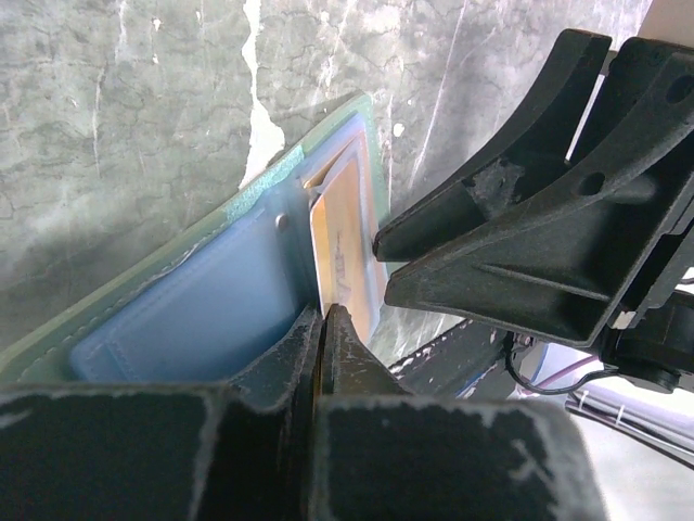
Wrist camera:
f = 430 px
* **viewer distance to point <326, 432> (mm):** 32
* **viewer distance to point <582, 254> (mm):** 155
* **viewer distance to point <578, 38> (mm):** 162
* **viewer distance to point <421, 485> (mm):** 30
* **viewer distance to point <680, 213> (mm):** 131
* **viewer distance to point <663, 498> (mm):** 836
